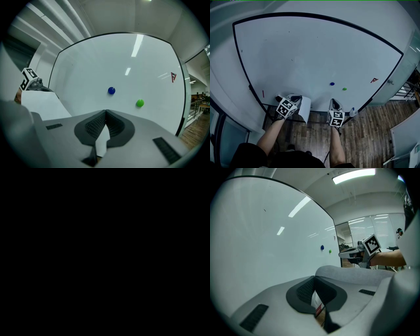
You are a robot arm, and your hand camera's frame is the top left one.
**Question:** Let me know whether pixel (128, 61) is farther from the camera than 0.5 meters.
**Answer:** No

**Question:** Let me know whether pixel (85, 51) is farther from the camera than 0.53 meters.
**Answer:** No

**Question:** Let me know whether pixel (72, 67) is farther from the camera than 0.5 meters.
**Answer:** No

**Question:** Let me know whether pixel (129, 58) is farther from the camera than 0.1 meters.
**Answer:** Yes

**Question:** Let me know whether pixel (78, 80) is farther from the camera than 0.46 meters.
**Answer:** No

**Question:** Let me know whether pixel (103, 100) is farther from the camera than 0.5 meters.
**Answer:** No

